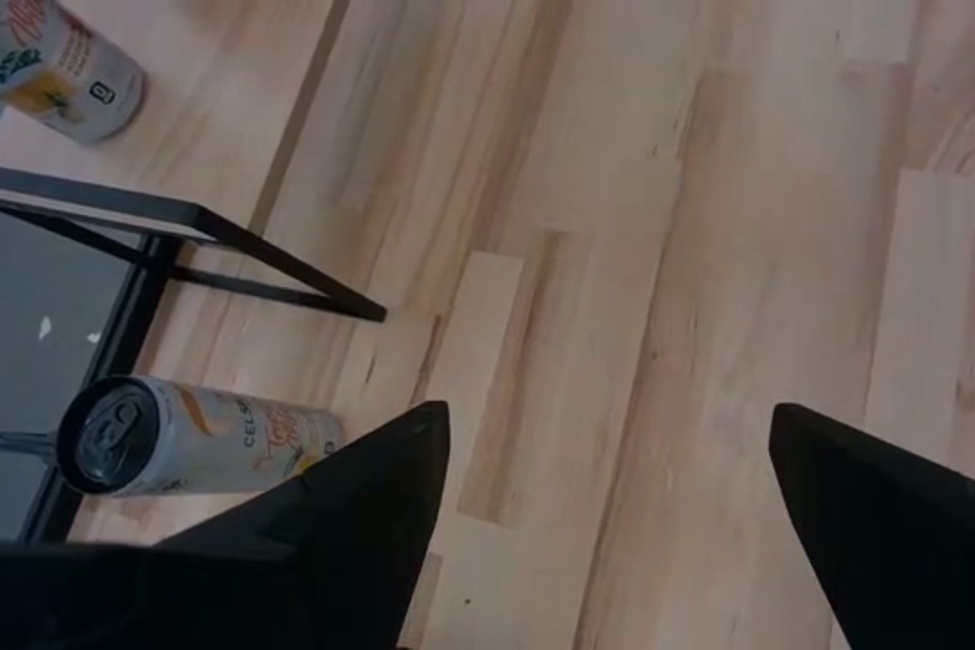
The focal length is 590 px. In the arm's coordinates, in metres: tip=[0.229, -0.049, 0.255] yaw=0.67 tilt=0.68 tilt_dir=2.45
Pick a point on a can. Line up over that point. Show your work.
Can: at (157, 436)
Spot straight below the gripper: (651, 492)
Offset right in the image ≈ -0.217 m
Offset up in the image ≈ 0.020 m
Image right, in the arm's axes = (cos(yaw), sin(yaw)) = (cos(0.67), sin(0.67)) = (0.784, 0.621)
Image up, in the arm's axes = (-sin(yaw), cos(yaw)) = (-0.621, 0.784)
Move = offset right × image right + offset up × image up = -0.217 × (0.784, 0.621) + 0.020 × (-0.621, 0.784) = (-0.183, -0.119) m
Target = tip + move = (0.229, -0.049) + (-0.183, -0.119) = (0.046, -0.168) m
Length of the move = √((-0.183)² + (-0.119)²) = 0.218 m
Already lined up (within 0.02 m)? 0.218 ≥ 0.02, so no
